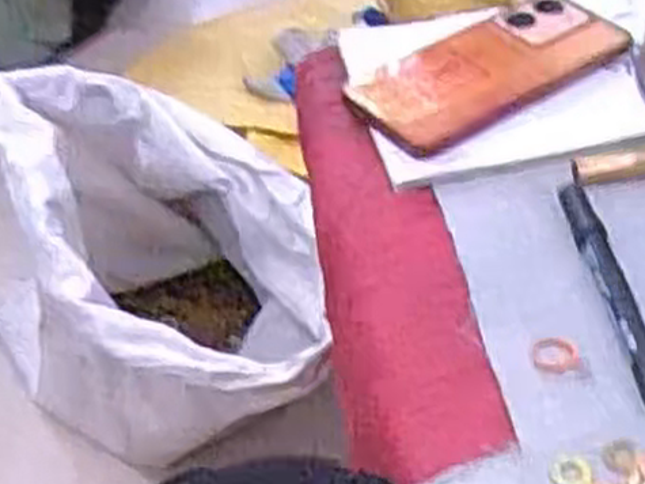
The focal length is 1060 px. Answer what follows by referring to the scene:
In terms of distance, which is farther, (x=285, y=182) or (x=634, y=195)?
(x=285, y=182)

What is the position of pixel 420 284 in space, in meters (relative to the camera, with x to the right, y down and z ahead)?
(0.045, 0.019, 0.481)

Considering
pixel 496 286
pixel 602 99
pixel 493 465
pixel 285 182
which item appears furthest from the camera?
pixel 285 182

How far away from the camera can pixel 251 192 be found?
0.768 metres

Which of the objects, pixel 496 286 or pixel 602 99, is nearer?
pixel 496 286

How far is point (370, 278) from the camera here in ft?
1.590

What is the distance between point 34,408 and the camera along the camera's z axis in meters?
0.993

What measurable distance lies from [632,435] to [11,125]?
49.7 cm

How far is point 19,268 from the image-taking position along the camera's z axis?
108.5cm

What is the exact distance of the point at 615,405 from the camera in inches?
16.65

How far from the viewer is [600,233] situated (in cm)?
47.7

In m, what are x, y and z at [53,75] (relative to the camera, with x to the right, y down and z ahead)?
(-0.193, -0.122, 0.808)

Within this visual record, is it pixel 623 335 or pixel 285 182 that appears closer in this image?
pixel 623 335

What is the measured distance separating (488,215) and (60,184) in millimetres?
361

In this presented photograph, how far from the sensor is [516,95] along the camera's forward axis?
0.558 meters

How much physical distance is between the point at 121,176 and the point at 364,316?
1.542 ft

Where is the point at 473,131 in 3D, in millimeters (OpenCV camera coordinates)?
(78, -57, 543)

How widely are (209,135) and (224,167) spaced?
0.029 metres

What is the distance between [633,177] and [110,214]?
0.574 m

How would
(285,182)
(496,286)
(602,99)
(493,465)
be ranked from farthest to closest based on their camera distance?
(285,182) → (602,99) → (496,286) → (493,465)

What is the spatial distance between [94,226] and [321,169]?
1.638 ft

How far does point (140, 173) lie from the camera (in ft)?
2.876

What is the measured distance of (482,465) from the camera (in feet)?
1.335
